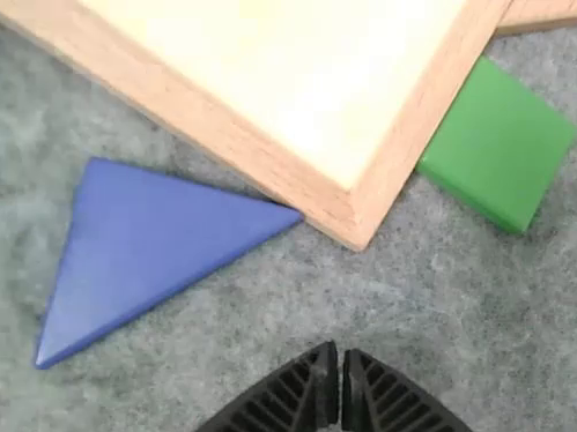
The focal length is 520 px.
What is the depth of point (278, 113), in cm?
12.9
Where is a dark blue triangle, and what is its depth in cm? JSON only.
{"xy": [149, 248], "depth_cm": 11.4}
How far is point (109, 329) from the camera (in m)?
0.113
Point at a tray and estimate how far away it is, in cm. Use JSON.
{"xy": [229, 139], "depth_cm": 12.5}
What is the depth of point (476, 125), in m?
0.137
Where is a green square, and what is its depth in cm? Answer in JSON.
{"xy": [496, 143], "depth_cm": 13.8}
